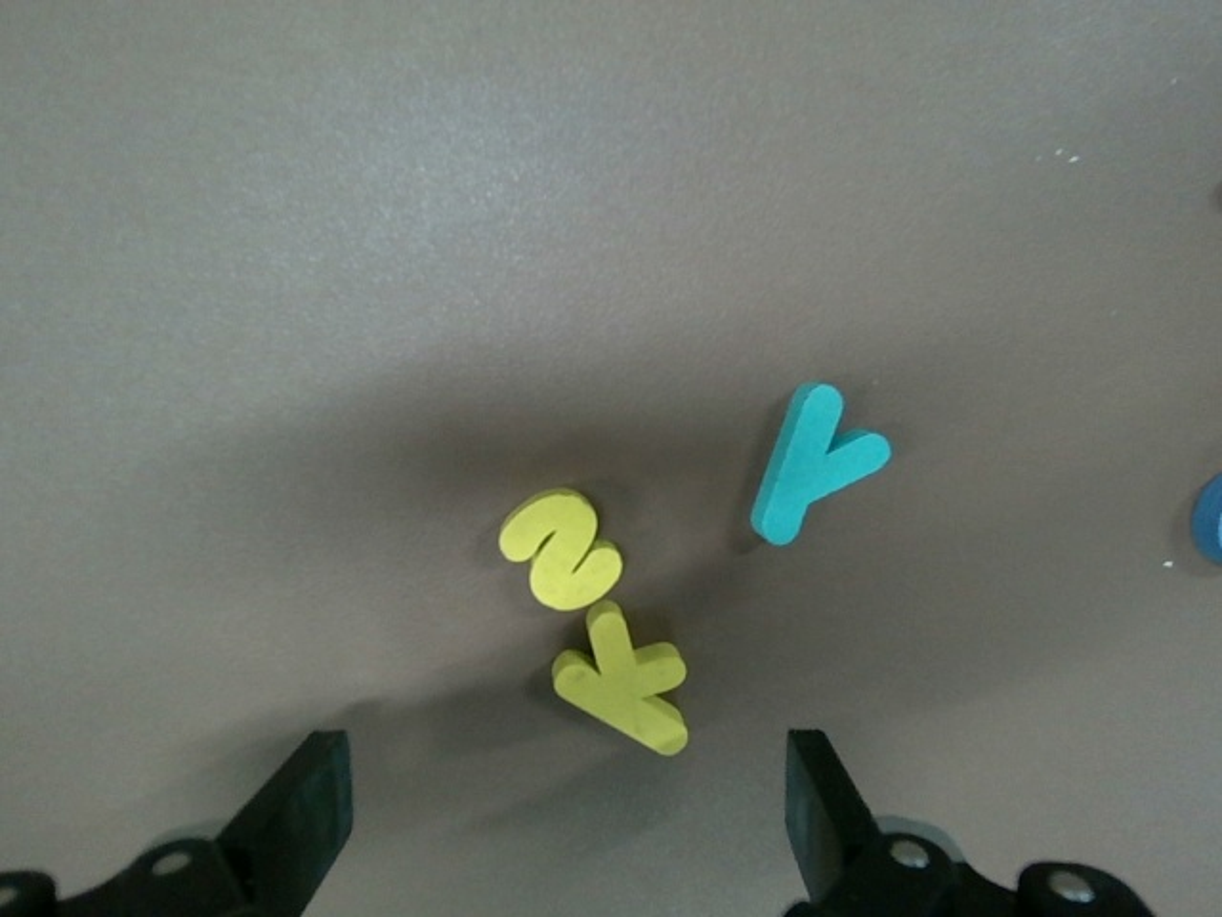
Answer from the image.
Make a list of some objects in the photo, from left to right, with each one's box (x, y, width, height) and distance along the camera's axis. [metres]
1. yellow foam letter: [498, 489, 124, 122]; 0.152 m
2. yellow foam letter: [552, 600, 135, 157]; 0.159 m
3. blue foam letter: [750, 384, 142, 162]; 0.156 m

